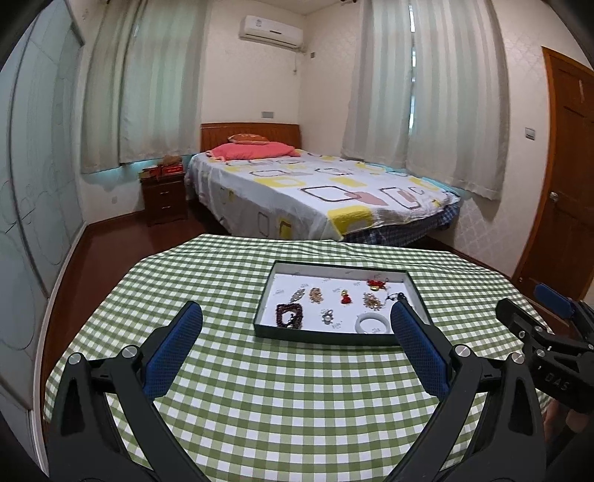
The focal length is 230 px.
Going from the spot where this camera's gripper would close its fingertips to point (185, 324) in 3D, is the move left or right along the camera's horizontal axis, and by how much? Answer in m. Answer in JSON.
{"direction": "left", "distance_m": 0.051}

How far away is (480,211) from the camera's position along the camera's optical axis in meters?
1.381

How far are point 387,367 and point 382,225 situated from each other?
71.2 cm

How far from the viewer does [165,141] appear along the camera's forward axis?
1919 millimetres

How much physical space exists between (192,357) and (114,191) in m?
2.415

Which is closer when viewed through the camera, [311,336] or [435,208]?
[311,336]

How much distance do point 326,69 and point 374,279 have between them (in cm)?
279.0

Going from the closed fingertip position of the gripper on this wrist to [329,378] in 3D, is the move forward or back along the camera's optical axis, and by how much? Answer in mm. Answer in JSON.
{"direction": "forward", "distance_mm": 171}

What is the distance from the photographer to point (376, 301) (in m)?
0.464

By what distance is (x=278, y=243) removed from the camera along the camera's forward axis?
0.725 meters

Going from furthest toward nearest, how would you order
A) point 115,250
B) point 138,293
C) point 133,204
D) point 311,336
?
point 133,204 > point 115,250 > point 138,293 > point 311,336

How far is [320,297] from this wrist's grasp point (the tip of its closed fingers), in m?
0.361

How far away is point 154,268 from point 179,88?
219.8 centimetres

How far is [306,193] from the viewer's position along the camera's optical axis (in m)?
0.953

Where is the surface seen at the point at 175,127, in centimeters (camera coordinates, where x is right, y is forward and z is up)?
(-126.5, 192.0, 116.0)

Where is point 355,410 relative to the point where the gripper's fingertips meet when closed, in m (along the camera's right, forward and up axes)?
(0.081, 0.117, -0.206)

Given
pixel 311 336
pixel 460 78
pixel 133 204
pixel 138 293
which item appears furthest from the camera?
pixel 133 204

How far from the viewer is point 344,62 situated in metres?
2.010

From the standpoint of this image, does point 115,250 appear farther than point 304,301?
Yes

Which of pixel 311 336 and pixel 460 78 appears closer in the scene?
pixel 311 336

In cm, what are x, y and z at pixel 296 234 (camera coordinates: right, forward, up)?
(-0.3, 88.9, 2.0)

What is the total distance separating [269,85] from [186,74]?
109.7 centimetres

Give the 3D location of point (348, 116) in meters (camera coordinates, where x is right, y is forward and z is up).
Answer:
(0.538, 2.126, 1.294)

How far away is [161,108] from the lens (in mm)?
1731

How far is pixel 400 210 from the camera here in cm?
102.1

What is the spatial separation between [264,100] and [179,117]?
1.114 m

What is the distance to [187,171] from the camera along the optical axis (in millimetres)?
2215
